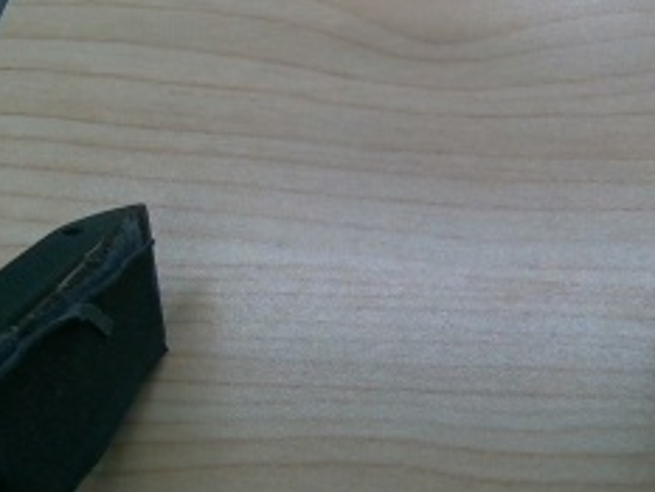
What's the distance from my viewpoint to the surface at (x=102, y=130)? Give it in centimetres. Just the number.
11.6

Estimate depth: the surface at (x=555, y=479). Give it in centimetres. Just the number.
8.4

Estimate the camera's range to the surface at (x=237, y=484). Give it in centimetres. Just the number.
9.0

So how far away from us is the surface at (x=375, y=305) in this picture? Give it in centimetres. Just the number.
9.7

